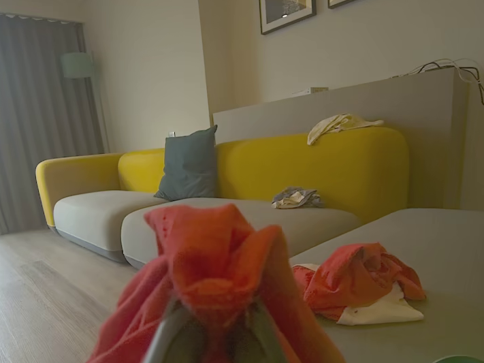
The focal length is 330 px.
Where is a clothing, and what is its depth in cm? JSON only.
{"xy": [352, 295], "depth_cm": 51.8}
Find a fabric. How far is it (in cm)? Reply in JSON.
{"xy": [28, 107], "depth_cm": 299.2}
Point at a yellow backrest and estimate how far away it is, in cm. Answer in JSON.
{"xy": [352, 165], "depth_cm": 128.7}
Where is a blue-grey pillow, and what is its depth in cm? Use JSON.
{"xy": [189, 180], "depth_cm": 184.2}
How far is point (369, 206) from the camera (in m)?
1.275
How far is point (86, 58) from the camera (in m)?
3.055
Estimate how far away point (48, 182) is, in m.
2.538
